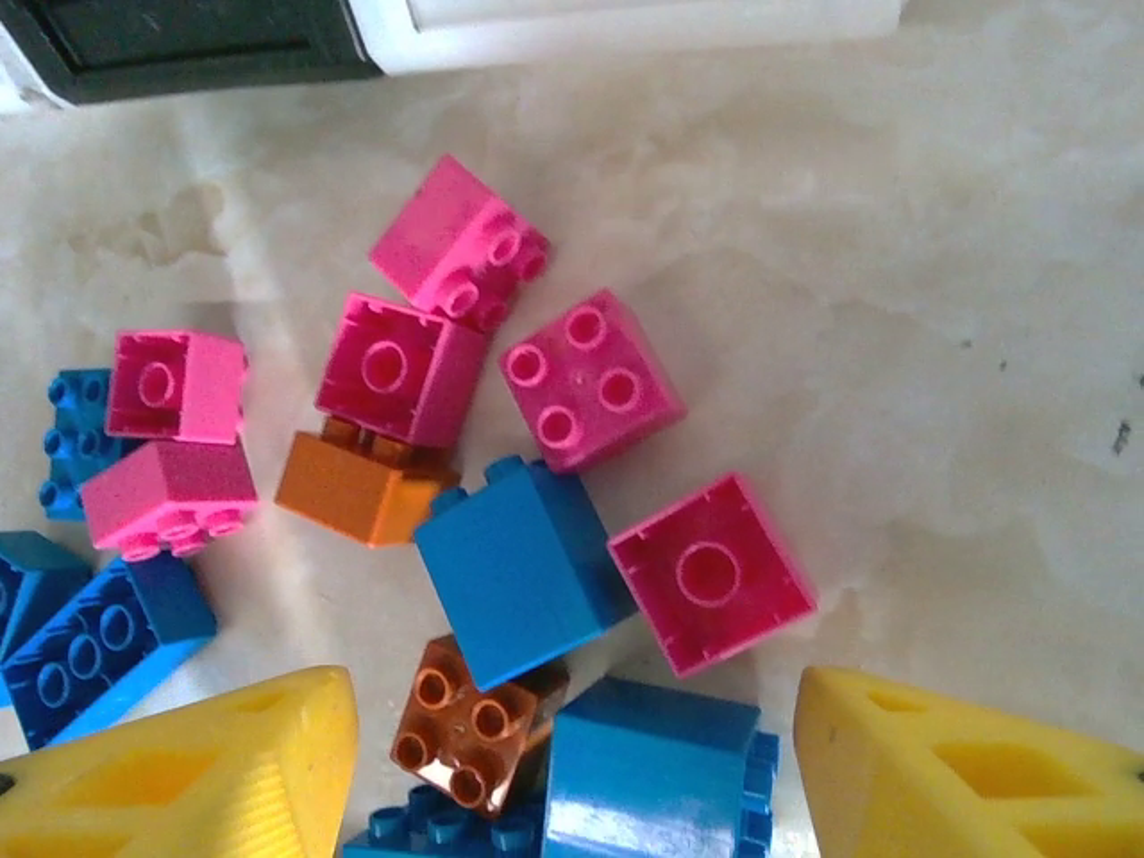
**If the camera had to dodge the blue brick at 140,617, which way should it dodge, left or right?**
Right

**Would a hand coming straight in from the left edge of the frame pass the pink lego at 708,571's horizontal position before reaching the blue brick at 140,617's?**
No

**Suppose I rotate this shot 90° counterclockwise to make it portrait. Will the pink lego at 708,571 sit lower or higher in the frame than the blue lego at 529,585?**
Higher

